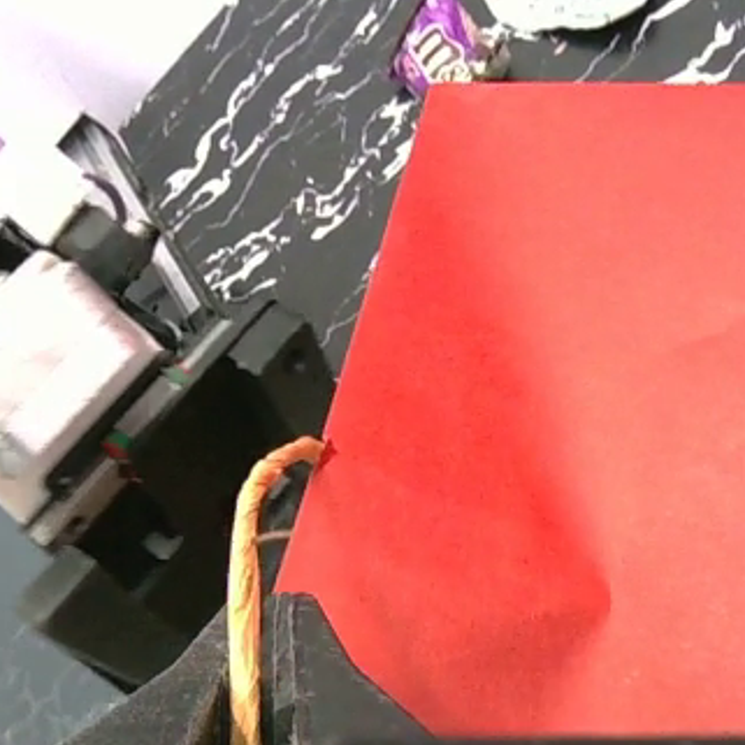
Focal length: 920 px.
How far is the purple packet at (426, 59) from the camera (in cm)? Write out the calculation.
Actual size ≈ 4.8 cm
Edges: (401, 81), (472, 22)
Size in the image = √((472 - 401)² + (81 - 22)²) = 92 px
Depth = focal length · actual size / size in the image = 920 · 4.8 / 92 = 48.0 cm
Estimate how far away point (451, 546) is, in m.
0.193
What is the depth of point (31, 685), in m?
0.553
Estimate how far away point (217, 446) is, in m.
0.254
